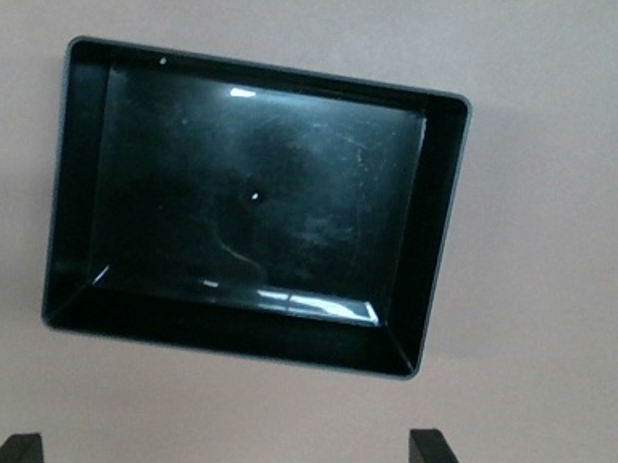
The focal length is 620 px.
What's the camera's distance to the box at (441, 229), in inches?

around 21.0 in

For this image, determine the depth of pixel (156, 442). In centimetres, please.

around 65.0 cm

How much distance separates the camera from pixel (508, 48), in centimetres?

around 58.9 cm

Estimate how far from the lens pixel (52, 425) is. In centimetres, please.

around 63.8 cm

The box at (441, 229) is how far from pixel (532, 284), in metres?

around 0.162 m

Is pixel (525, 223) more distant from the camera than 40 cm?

yes

